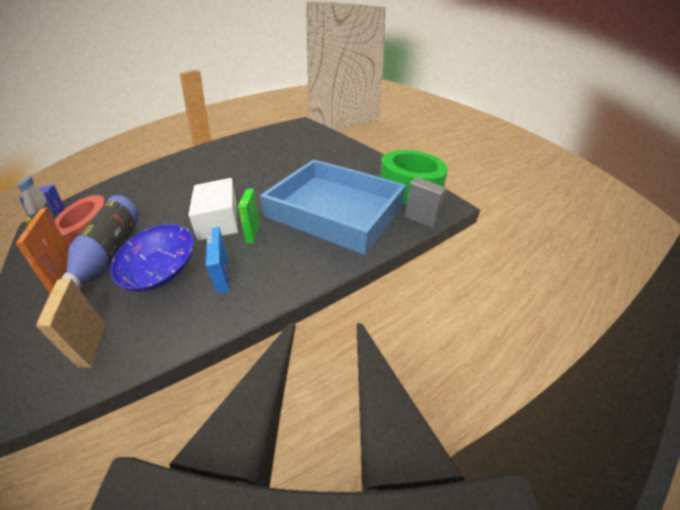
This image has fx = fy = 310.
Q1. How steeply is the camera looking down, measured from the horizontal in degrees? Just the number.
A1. 43

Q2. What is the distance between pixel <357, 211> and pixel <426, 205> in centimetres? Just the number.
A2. 9.9

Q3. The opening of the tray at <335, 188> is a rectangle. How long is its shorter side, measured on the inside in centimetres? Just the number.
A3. 12.3

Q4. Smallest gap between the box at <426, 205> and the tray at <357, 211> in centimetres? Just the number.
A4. 1.4

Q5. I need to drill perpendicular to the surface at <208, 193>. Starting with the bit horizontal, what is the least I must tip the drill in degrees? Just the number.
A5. 90

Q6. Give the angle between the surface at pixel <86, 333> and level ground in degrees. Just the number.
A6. 90

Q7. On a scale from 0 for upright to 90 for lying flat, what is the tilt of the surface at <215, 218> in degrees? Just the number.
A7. 0

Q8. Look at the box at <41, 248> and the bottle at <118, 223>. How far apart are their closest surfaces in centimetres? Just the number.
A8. 0.7

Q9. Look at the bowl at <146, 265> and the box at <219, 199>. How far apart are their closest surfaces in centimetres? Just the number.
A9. 1.2

